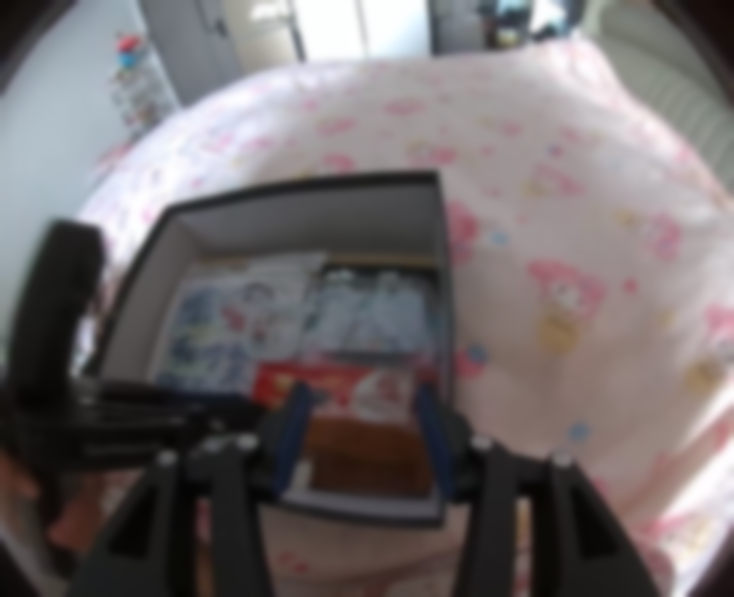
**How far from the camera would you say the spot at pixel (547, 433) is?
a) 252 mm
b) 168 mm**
b)

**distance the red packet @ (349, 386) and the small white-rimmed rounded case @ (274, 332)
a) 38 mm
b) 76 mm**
b)

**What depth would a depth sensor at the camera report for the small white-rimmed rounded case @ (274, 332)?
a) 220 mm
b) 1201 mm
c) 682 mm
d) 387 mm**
a)

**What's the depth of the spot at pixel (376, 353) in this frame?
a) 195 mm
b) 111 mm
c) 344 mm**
a)

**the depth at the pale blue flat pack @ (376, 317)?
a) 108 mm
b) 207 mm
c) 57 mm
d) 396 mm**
b)

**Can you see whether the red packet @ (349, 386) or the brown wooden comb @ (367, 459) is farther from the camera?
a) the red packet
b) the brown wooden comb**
a)

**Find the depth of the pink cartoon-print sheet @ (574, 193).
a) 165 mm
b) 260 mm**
b)

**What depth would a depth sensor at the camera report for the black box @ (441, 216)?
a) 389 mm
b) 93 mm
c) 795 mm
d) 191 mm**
d)

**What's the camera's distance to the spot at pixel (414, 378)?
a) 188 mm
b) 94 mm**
a)

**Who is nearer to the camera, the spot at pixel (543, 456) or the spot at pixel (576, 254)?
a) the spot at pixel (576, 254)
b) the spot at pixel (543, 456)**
b)

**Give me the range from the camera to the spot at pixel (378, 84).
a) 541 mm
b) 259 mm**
a)

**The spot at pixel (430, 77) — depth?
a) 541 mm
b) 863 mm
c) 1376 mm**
a)

